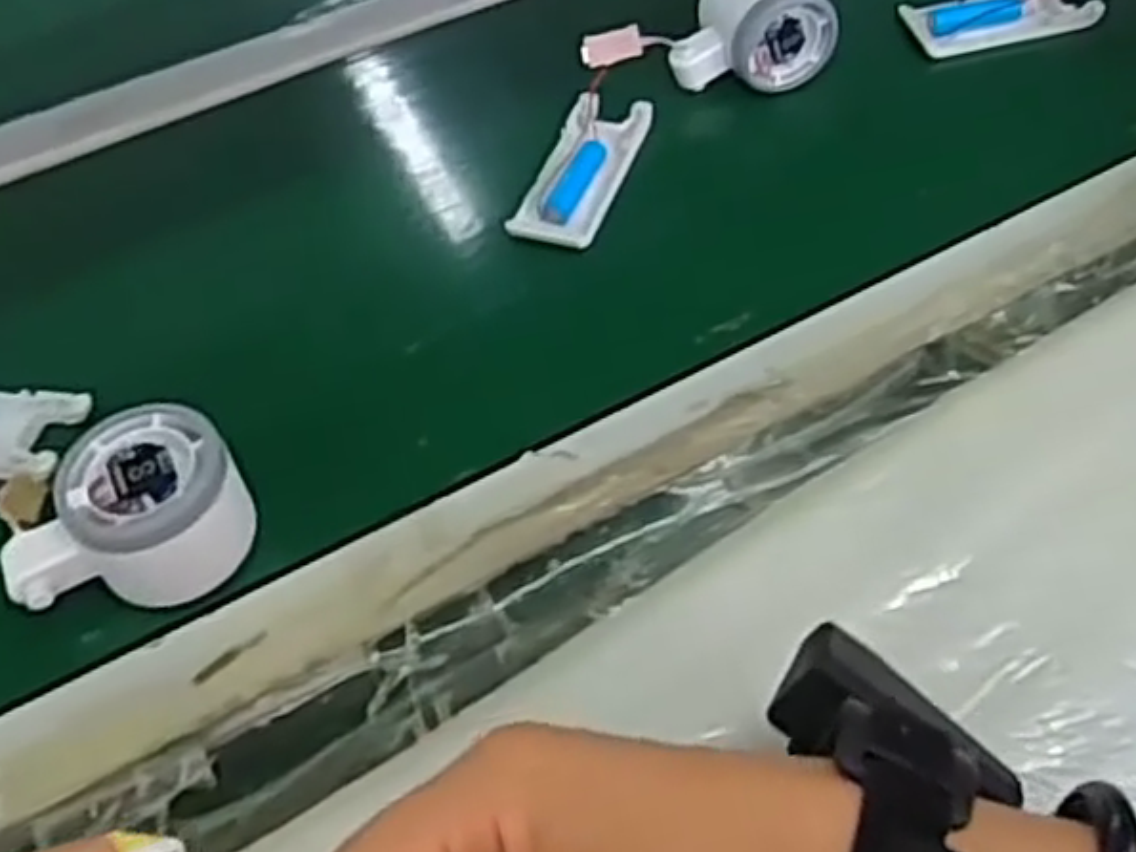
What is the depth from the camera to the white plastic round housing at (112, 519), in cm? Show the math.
Opposite edges: (3, 545), (254, 545)
Physical span across the view ≈ 9.3 cm
Span in the image = 254 - 3 = 251 px
Focal length ≈ 1210 px
Depth = focal length * physical span / span in the image = 1210 * 9.3 / 251 = 44.8 cm
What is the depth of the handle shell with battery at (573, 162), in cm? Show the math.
Opposite edges: (639, 100), (555, 245)
Physical span across the view ≈ 8.3 cm
Span in the image = sqrt((639 - 555)^2 + (245 - 100)^2) = 168 px
Depth = focal length * physical span / span in the image = 1210 * 8.3 / 168 = 59.8 cm
